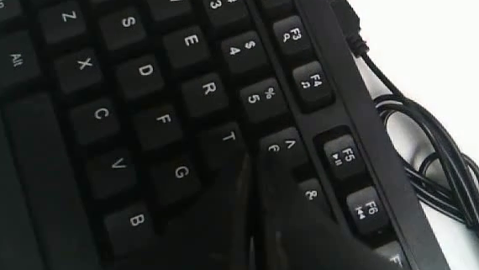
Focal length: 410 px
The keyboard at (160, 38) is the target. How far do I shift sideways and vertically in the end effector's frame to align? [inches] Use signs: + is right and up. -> -1.3, 1.5
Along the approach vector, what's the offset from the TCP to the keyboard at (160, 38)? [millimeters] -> 48
